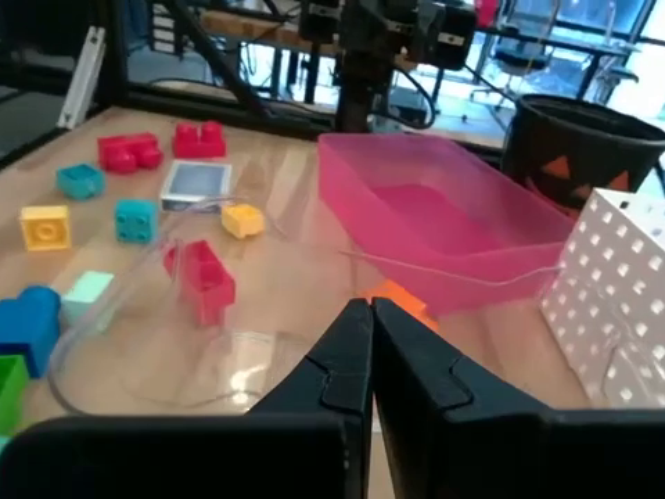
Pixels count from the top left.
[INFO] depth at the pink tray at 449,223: 53.8 centimeters.
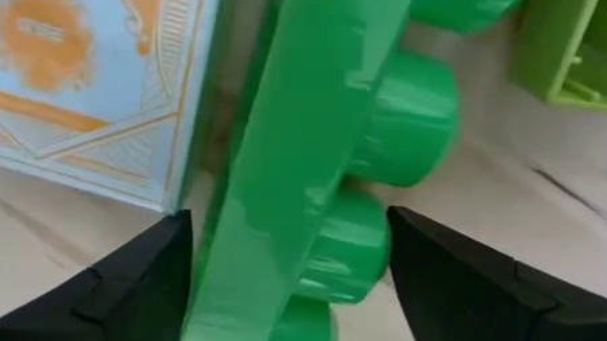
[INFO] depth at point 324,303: 11.1 centimeters.
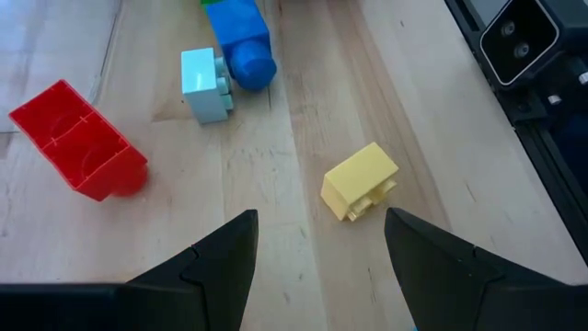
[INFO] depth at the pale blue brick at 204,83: 16.7 centimeters.
